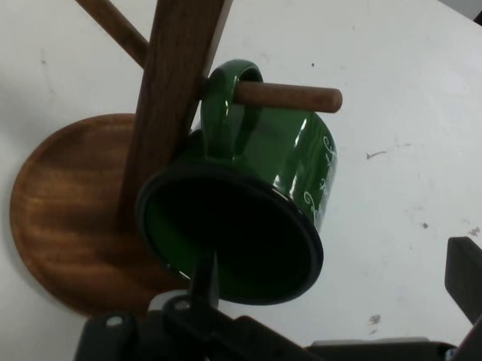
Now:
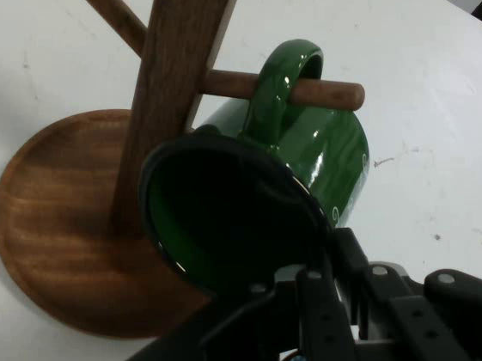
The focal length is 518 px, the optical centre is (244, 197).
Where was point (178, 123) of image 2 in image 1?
[178, 127]
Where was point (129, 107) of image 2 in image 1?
[134, 113]
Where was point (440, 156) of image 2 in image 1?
[431, 153]
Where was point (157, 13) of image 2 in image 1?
[157, 29]
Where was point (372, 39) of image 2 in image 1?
[366, 41]
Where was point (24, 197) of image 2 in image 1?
[38, 196]
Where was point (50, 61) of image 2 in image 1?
[59, 68]
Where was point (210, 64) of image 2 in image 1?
[205, 74]
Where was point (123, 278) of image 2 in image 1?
[130, 270]
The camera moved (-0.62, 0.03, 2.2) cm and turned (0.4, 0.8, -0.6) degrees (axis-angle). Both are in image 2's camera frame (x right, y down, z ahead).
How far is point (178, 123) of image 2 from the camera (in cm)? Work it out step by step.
In image 1: (178, 127)
Lens distortion: small
Corrected for the turn = (178, 127) rotated by (-0.4, -0.8, 0.6) degrees = (171, 130)
Disparity in x = 171 − 178 = -7 px, too small to triangulate
Depth ≈ 23.1 cm
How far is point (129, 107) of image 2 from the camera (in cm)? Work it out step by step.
In image 1: (134, 113)
Lens distortion: small
Corrected for the turn = (134, 113) rotated by (-0.4, -0.8, 0.6) degrees = (127, 115)
Disparity in y = 115 − 107 = 8 px, too small to triangulate
Depth ≈ 34.9 cm
